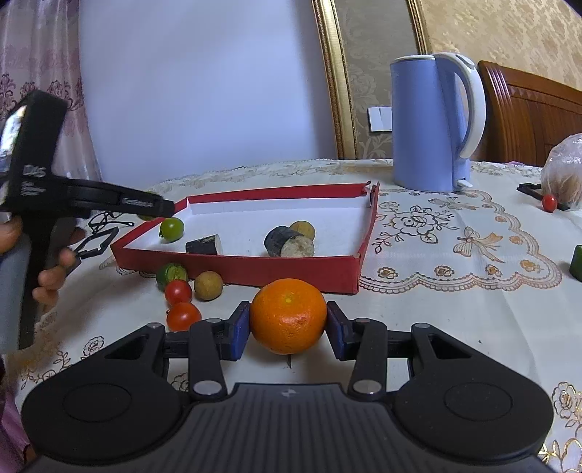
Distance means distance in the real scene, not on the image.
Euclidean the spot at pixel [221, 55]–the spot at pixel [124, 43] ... 56.3 cm
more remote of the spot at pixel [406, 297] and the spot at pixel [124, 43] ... The spot at pixel [124, 43]
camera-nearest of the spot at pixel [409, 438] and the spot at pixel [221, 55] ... The spot at pixel [409, 438]
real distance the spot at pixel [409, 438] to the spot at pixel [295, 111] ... 108.6 cm
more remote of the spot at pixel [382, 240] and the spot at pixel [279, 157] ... The spot at pixel [279, 157]
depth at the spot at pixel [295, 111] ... 97.6 cm
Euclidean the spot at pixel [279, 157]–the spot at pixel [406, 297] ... 96.6 cm
